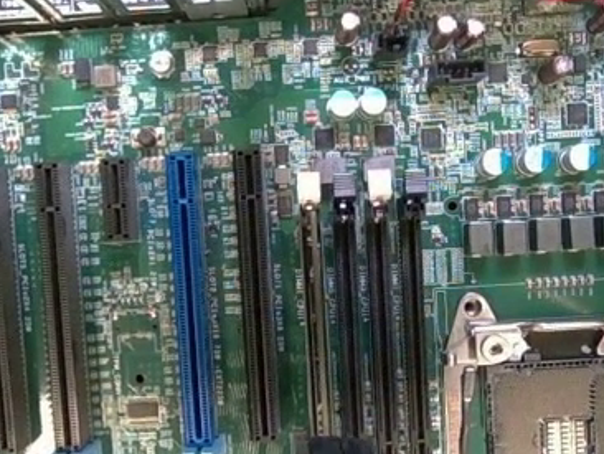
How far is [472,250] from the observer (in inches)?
7.99

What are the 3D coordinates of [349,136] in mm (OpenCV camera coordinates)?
(15, -28, 209)

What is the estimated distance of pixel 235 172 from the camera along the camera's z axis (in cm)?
20.5

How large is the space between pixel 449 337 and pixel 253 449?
0.239ft

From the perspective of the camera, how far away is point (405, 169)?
0.208 metres

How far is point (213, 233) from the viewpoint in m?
0.208

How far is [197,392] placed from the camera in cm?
20.1

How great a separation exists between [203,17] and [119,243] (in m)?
0.076

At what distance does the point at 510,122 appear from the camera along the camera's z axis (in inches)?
8.21

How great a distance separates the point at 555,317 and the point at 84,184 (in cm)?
15.6

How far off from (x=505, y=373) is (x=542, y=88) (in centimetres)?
9.1

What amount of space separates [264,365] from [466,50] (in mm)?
117

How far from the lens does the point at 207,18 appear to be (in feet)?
0.690

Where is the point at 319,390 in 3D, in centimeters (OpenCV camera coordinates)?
(0.6, 5.2, 20.4)

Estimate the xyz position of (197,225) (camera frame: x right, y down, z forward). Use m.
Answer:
(-0.033, 0.000, 0.205)

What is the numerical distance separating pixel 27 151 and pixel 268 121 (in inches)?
3.07

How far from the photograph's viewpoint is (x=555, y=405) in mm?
204

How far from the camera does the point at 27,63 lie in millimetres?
210
